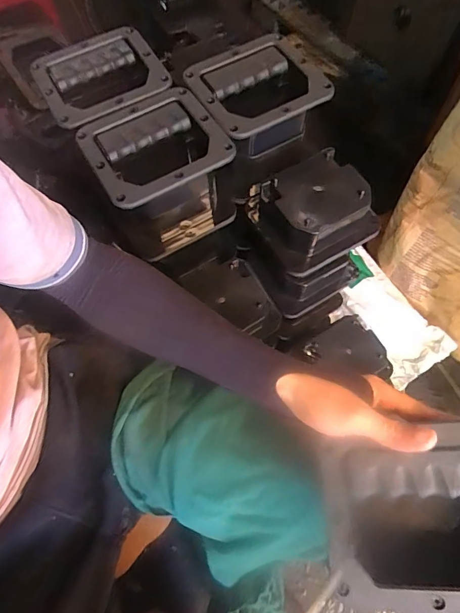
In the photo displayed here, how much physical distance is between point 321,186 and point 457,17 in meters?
0.903

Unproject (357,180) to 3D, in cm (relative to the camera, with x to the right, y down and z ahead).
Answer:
(15.9, -15.8, 50.3)

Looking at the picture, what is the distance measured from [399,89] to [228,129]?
0.966 metres

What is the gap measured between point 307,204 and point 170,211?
168mm

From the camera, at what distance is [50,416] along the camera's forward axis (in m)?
0.497

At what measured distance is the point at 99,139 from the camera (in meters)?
0.466

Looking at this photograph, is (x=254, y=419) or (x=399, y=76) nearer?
(x=254, y=419)

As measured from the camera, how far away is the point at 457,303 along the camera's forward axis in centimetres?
81.6

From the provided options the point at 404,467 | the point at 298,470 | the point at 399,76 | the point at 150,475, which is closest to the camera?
the point at 404,467

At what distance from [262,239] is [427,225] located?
41.7cm

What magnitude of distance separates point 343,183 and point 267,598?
0.574 m

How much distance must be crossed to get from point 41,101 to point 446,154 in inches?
29.41

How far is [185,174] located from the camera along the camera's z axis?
0.437 meters

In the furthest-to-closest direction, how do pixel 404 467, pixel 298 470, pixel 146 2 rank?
pixel 146 2 > pixel 298 470 > pixel 404 467

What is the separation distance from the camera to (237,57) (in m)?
0.513

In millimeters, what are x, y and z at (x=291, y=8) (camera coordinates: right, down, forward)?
(199, -968, 1310)

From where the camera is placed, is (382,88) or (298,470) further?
(382,88)

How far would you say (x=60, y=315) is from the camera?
0.500 meters

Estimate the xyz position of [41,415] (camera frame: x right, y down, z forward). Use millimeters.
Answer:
(-228, 132, 489)

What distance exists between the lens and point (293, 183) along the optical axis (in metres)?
0.507

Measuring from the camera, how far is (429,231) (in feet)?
2.596

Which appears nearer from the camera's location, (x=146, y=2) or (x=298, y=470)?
(x=298, y=470)

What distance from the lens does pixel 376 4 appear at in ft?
3.816
